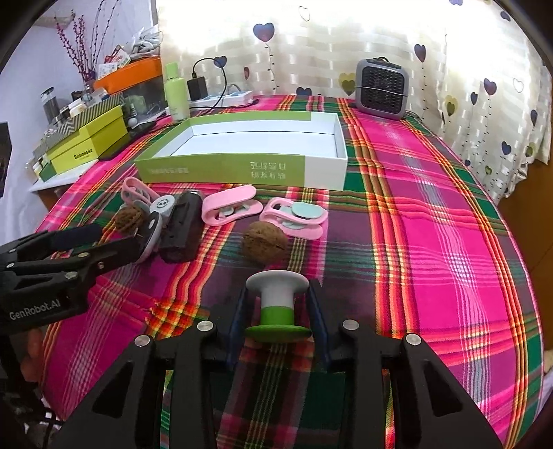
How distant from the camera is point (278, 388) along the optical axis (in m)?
0.09

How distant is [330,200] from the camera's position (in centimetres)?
18.4

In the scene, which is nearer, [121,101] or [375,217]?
[375,217]

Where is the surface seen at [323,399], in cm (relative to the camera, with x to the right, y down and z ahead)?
(2.5, 8.7, 8.2)

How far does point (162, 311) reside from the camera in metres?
0.12

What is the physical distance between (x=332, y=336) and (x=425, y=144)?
0.38 meters

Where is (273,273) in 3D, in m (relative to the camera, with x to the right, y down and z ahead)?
(-0.001, 0.021, 0.103)

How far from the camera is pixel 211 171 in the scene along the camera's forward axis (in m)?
0.20

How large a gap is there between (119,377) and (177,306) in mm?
84

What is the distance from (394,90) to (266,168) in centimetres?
36.8

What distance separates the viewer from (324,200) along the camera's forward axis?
0.606 ft

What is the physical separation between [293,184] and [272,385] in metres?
0.17

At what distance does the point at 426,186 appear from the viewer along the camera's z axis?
0.641 ft

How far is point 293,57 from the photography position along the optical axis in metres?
0.45

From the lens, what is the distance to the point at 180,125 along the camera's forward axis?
28.2cm

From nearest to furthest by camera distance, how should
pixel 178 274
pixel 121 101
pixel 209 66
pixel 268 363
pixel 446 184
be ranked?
pixel 268 363 < pixel 178 274 < pixel 446 184 < pixel 121 101 < pixel 209 66

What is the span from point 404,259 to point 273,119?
0.26m

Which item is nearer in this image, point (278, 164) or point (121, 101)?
point (278, 164)

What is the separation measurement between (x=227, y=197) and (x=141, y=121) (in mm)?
639

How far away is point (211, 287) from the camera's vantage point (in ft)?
0.44

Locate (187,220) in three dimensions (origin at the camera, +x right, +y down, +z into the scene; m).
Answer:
(-0.066, -0.009, 0.152)

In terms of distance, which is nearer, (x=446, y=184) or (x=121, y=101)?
(x=446, y=184)

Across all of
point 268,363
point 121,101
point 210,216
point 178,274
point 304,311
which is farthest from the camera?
point 121,101
